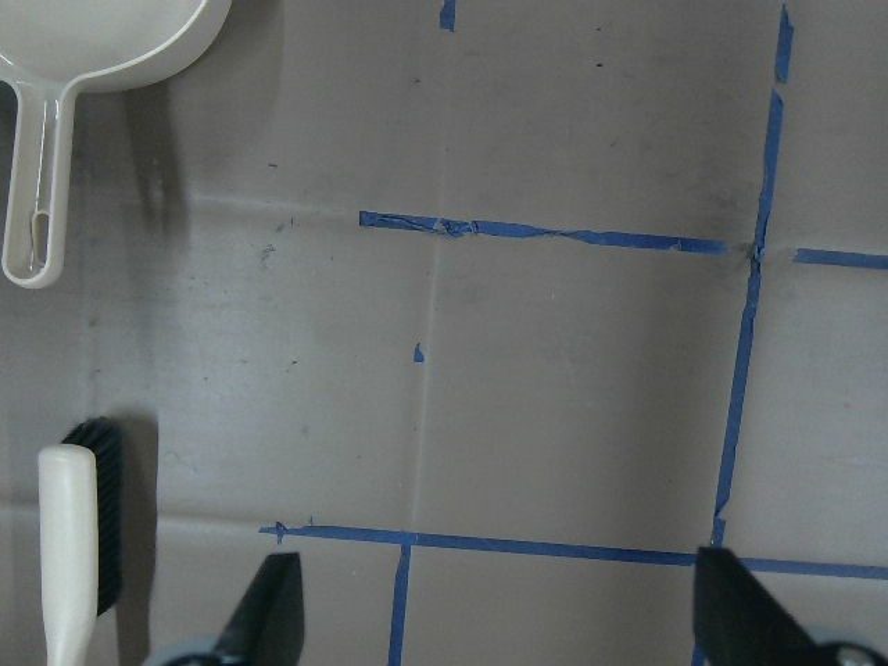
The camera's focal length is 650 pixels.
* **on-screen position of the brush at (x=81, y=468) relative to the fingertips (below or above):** above
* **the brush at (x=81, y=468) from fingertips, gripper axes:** left by 26.0 centimeters, down by 6.4 centimeters, forward by 26.8 centimeters
